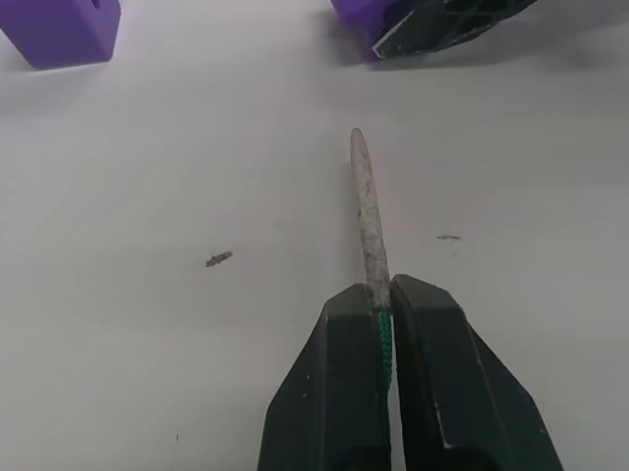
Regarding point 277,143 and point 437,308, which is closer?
point 437,308

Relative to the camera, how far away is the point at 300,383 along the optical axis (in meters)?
0.069

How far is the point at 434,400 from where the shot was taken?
61mm

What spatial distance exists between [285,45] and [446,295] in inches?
4.26

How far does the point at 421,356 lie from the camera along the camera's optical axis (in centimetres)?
6.8

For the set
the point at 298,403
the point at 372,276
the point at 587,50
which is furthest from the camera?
the point at 587,50

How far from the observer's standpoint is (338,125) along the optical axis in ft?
0.458

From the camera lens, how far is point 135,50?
172mm

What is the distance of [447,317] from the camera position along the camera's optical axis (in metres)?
0.075

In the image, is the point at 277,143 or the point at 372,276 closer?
the point at 372,276

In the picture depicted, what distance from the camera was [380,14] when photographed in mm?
142

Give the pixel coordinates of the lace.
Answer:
(369, 216)

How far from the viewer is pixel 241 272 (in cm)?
12.3

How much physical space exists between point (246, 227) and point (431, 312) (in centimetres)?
6.5

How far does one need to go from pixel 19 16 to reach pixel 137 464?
141 mm

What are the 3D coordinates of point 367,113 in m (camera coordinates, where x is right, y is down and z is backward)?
(0.015, -0.034, -0.140)

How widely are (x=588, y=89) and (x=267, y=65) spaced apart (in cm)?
9.4

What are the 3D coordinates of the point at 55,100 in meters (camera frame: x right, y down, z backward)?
(-0.085, -0.044, -0.167)
